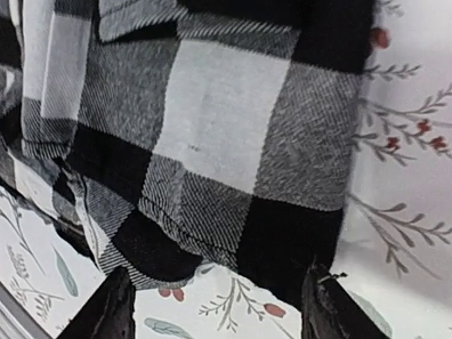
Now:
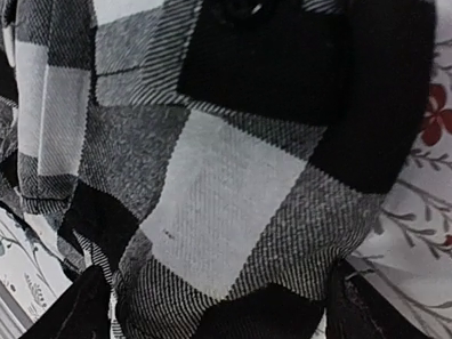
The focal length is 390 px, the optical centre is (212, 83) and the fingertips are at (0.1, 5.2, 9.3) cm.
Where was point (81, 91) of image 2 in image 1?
[82, 39]
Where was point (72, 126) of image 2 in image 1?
[74, 70]
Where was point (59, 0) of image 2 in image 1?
out of view
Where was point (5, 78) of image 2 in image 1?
[3, 44]
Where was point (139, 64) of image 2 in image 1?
out of view
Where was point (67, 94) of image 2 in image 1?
[70, 40]
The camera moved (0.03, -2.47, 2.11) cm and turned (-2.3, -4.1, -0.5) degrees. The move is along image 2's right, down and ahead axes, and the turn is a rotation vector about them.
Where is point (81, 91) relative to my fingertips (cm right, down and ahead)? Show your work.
Match in image 1: (82, 39)
Lens distortion: small
Without the rotation = (82, 39) rotated by (2.3, 4.1, 0.5) degrees = (112, 23)
Shift in y = 23 - 91 = -68 px
Pixels from centre = 23 - 83 = -60 px
Depth = (focal length · move down - pixels from centre · move ahead) / shift = (390 · (-2.47) - (-60) · 2.11) / (-68) = (-963.3 - (-126.6)) / (-68) = -836.7 / (-68) = 12.3 cm
Right of the camera ≈ -4.3 cm
Down from the camera ≈ 0.3 cm
Offset = (right, down, depth) - fingertips = (-4.3, 0.3, 12.3) - (0.1, 5.2, 9.3) = (-4.4, -4.9, 3.0) cm
Would the fingertips close on that exact spot? no
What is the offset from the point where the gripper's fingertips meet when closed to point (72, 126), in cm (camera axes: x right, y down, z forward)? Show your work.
Match in image 1: (74, 70)
Lens distortion: small
Without the rotation = (74, 70) rotated by (2.3, 4.1, 0.5) degrees = (105, 54)
Shift in y = 54 - 126 = -72 px
Pixels from centre = 54 - 83 = -29 px
Depth = (focal length · move down - pixels from centre · move ahead) / shift = (390 · (-2.47) - (-29) · 2.11) / (-72) = (-963.3 - (-61.19)) / (-72) = -902.11 / (-72) = 12.5 cm
Right of the camera ≈ -4.7 cm
Down from the camera ≈ 1.4 cm
Offset = (right, down, depth) - fingertips = (-4.7, 1.4, 12.5) - (0.1, 5.2, 9.3) = (-4.8, -3.8, 3.2) cm
Would the fingertips close on that exact spot? no
